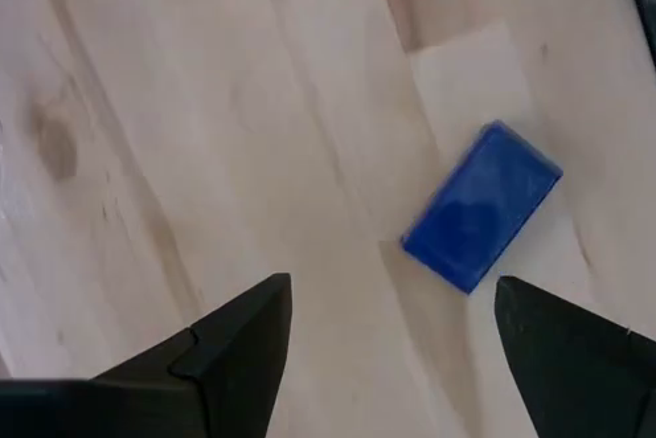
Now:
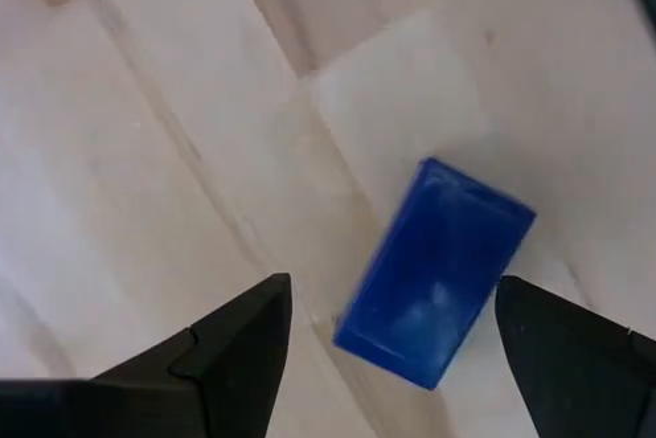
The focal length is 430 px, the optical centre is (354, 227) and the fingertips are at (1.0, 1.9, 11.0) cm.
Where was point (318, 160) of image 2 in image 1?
[407, 116]
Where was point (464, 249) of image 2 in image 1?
[505, 196]
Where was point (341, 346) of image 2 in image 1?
[407, 252]
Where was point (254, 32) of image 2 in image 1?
[377, 18]
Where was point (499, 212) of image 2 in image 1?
[535, 171]
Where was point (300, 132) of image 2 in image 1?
[398, 94]
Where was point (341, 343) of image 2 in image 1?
[407, 250]
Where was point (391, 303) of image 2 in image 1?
[443, 231]
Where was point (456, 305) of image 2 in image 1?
[493, 236]
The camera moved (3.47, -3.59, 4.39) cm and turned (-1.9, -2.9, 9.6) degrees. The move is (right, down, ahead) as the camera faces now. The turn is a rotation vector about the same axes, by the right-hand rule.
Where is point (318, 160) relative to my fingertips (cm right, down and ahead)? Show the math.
Match in image 1: (407, 116)
Lens distortion: small
Corrected for the turn = (407, 116) rotated by (1.9, 2.9, -9.6) degrees = (409, 91)
Disparity in x = 409 - 318 = 91 px
Pixels from centre = 409 - 354 = 55 px
Depth = (focal length · move right - pixels from centre · move ahead) / disparity = (430 · 3.47 - 55 · 4.39) / 91 = (1492.1 - 241.45) / 91 = 1250.65 / 91 = 13.7 cm
Right of the camera = (x - centre x) · depth / focal length = (318 - 354) · 13.7 / 430 = -1.1 cm
Down from the camera = (y - centre y) · depth / focal length = (160 - 227) · 13.7 / 430 = -2.1 cm
From the fingertips = (right, down, depth) - fingertips = (-1.1, -2.1, 13.7) - (1.0, 1.9, 11.0) = (-2.1, -4.0, 2.7) cm
Would the fingertips close on that exact spot? no
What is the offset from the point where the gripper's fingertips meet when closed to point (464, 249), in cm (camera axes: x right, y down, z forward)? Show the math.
Match in image 1: (505, 196)
Lens distortion: small
Corrected for the turn = (505, 196) rotated by (1.9, 2.9, -9.6) degrees = (522, 154)
Disparity in y = 154 - 249 = -95 px
Pixels from centre = 154 - 227 = -73 px
Depth = (focal length · move down - pixels from centre · move ahead) / disparity = (430 · (-3.59) - (-73) · 4.39) / (-95) = (-1543.7 - (-320.47)) / (-95) = -1223.23 / (-95) = 12.9 cm
Right of the camera = (x - centre x) · depth / focal length = (464 - 354) · 12.9 / 430 = 3.3 cm
Down from the camera = (y - centre y) · depth / focal length = (249 - 227) · 12.9 / 430 = 0.7 cm
From the fingertips = (right, down, depth) - fingertips = (3.3, 0.7, 12.9) - (1.0, 1.9, 11.0) = (2.3, -1.2, 1.9) cm
Would the fingertips close on that exact spot? no
